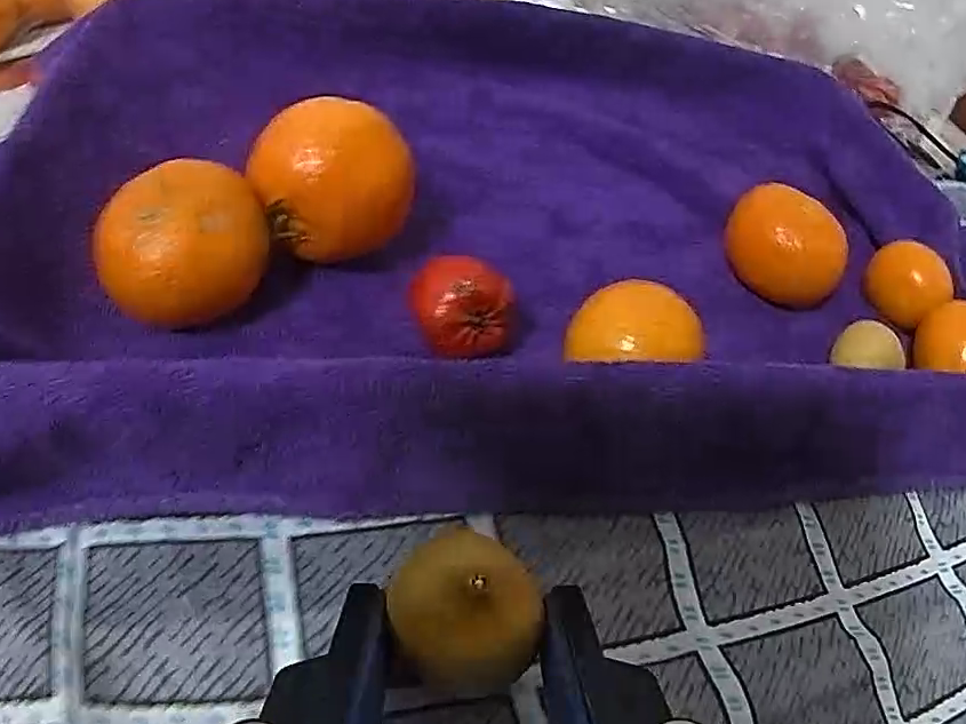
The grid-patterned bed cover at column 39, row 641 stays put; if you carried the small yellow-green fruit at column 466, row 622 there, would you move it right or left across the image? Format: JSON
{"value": "left"}
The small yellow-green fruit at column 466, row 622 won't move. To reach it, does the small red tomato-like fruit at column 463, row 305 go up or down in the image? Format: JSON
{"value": "down"}
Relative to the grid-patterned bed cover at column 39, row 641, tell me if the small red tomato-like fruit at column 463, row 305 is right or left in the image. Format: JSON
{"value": "right"}
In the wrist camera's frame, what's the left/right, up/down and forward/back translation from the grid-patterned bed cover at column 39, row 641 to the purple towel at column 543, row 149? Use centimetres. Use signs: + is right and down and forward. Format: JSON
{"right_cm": 10.8, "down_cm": -14.0, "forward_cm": 12.8}
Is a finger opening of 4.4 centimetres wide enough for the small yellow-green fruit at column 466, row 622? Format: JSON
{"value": true}
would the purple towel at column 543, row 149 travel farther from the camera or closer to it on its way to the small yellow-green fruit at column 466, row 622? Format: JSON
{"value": "closer"}
